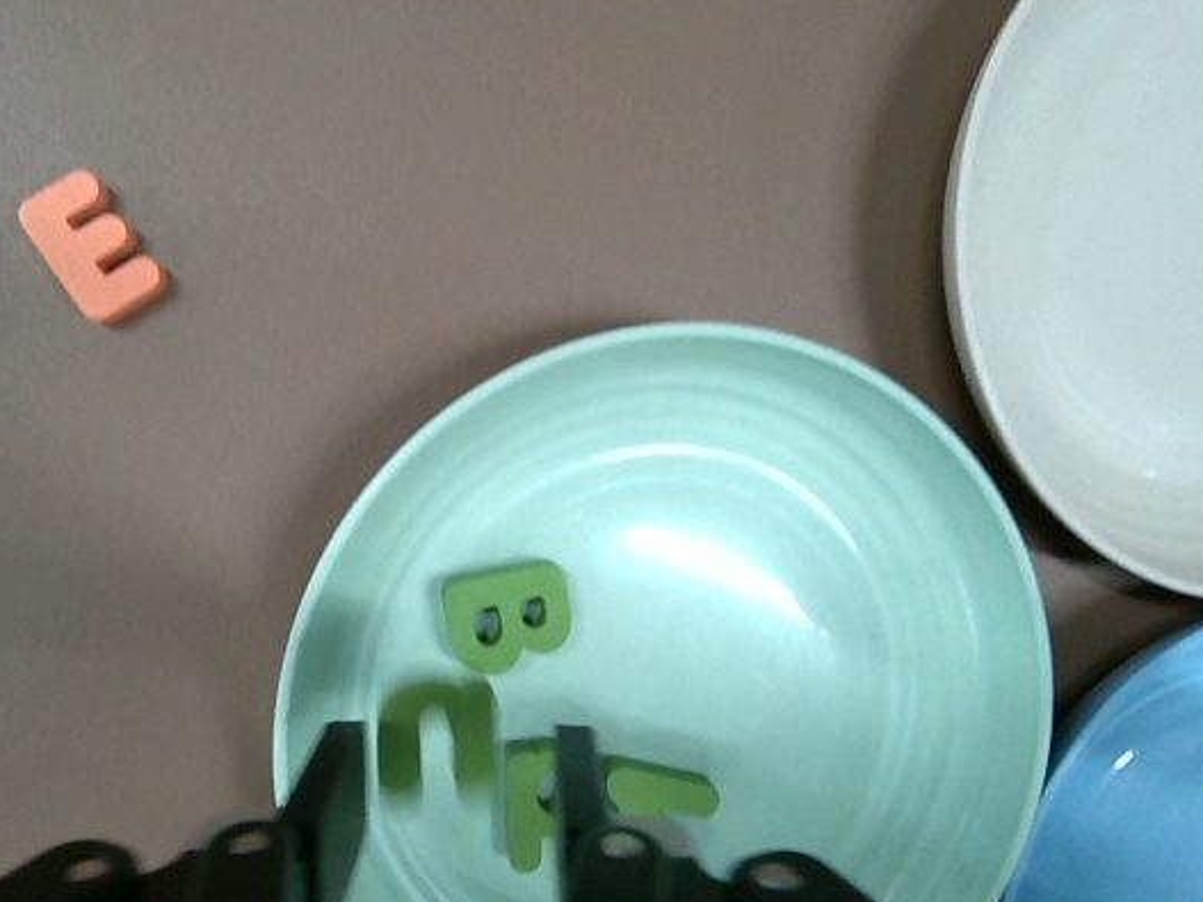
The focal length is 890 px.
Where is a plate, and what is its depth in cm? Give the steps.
Location: (772, 565)
Edges: (280, 696), (1042, 613)
Span in the image = √((1042 − 280)² + (696 − 613)²) = 767 px
Physical span ≈ 19.3 cm
Depth = focal length × physical span / span in the image = 890 × 19.3 / 767 = 22.4 cm
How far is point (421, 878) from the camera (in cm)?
22.4
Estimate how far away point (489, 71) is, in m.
0.224
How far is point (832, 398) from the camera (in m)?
0.221
